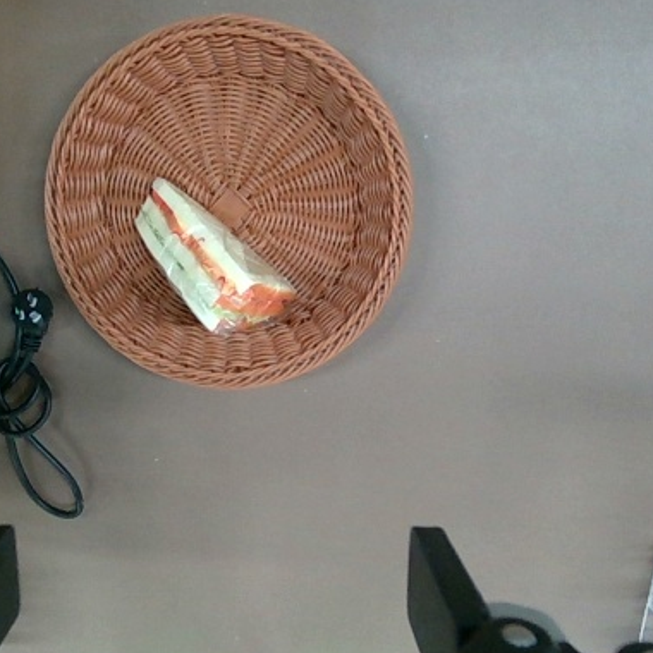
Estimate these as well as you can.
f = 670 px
hmm, the basket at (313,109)... left of my hand or right?

right

Does the robot need to move its hand up or down, as its camera sees things, to point at the basket?

up

Give the distance from the end effector fingertips to the sandwich. In millimeters, please. A rough figure will do. Digits only.

342

Work out how far the basket is from the camera's viewpoint. In millimeters, please. A rough figure will do. Digits only.

547

